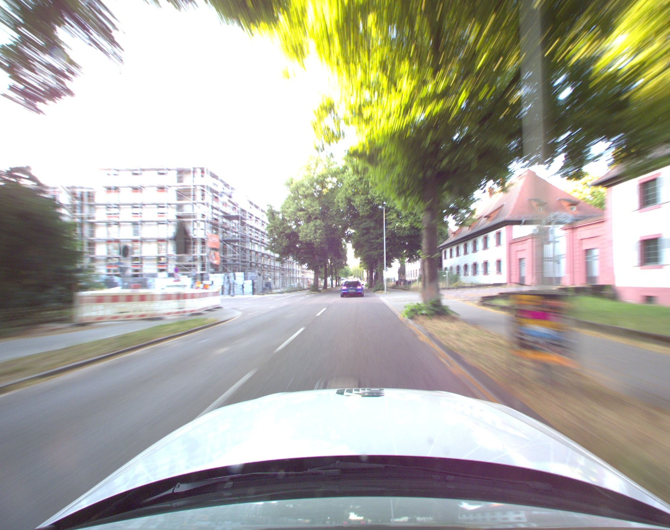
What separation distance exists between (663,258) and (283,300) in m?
22.4

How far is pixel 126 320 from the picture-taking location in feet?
41.2

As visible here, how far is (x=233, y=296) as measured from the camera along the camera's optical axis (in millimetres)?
29394

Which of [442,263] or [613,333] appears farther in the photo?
[442,263]

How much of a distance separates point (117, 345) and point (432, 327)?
300 inches

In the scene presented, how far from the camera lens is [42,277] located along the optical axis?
1084cm

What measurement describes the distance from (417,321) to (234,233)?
3999cm

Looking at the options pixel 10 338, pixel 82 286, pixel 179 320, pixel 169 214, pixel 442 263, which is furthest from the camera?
pixel 442 263

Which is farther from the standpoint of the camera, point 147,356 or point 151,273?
point 151,273

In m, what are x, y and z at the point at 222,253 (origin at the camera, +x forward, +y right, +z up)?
(41.92, -15.29, 1.55)

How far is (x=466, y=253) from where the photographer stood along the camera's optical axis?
39511 millimetres

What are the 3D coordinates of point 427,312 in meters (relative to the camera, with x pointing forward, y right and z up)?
(8.90, 2.93, -1.47)

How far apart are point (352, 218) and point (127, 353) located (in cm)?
3301

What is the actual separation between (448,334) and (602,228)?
17.9m

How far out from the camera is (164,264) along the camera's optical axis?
35.7m

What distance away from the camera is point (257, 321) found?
11025 mm

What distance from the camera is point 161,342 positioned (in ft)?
25.9

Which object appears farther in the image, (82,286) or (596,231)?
(82,286)

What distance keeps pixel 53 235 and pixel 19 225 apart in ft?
2.46

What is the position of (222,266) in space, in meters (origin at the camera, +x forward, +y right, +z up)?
(41.46, -15.20, -0.31)

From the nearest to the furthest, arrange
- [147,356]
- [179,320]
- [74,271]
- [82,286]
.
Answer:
1. [147,356]
2. [179,320]
3. [74,271]
4. [82,286]

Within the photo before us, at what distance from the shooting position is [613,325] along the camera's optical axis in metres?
6.36

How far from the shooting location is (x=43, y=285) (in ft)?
42.3
